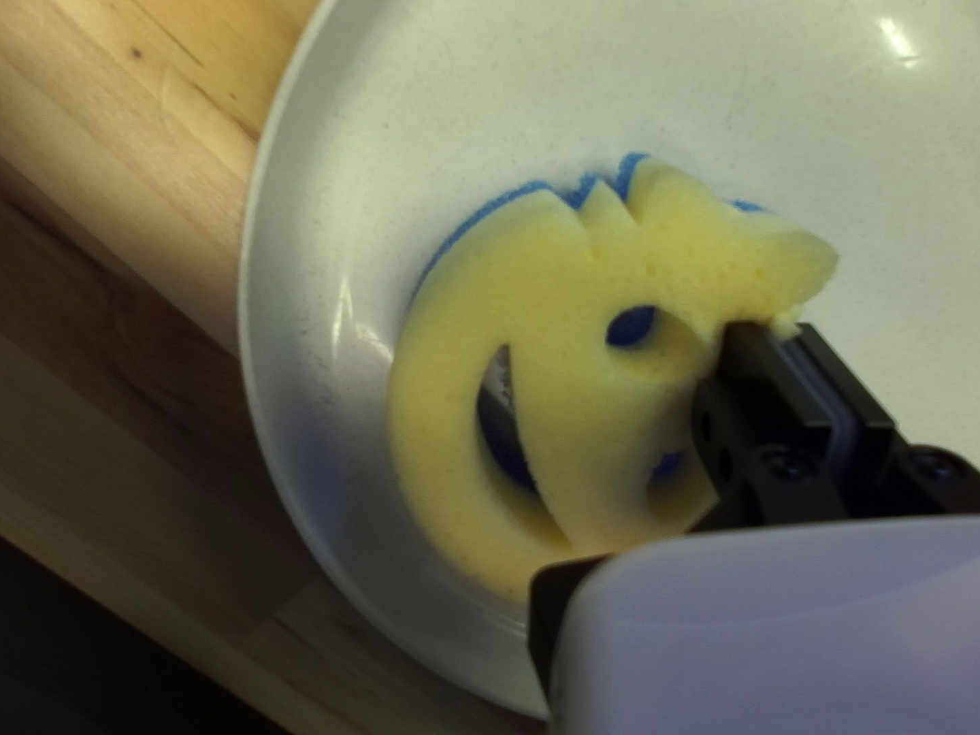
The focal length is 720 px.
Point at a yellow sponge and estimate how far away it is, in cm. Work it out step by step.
Position in the image: (565, 294)
Edge pixels: (472, 579), (681, 170)
Apparent size = √((681 - 472)² + (579 - 170)²) = 459 px
True size ≈ 10.6 cm
Distance = focal length · true size / apparent size = 720 · 10.6 / 459 = 16.6 cm
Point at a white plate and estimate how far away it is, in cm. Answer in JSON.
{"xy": [967, 258], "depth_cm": 19.9}
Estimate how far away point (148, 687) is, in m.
0.231
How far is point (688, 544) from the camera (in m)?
0.078
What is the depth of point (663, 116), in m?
0.177
